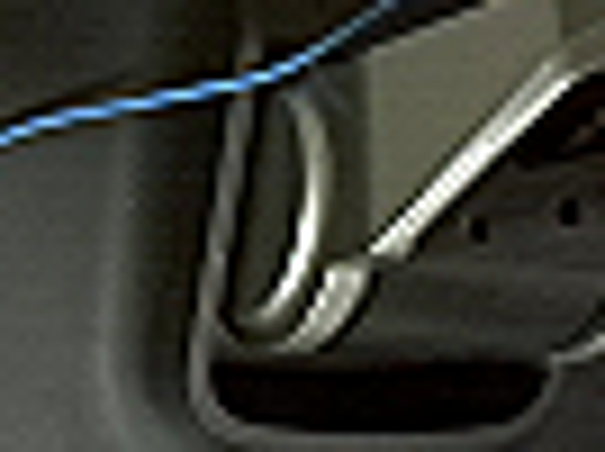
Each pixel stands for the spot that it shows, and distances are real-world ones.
How far would I have to move to get from the spot at (x=148, y=284) to the spot at (x=338, y=194) in a straight line? Tell me briefly.
roughly 9.4 cm
Which has the larger distance to the camera, the spot at (x=320, y=76) or the spot at (x=483, y=402)? Answer in a sentence.
That would be the spot at (x=483, y=402).
Which is closer to the camera if you compare the spot at (x=474, y=447) and the spot at (x=338, y=194)? Answer in a sentence.
I'd say the spot at (x=338, y=194).
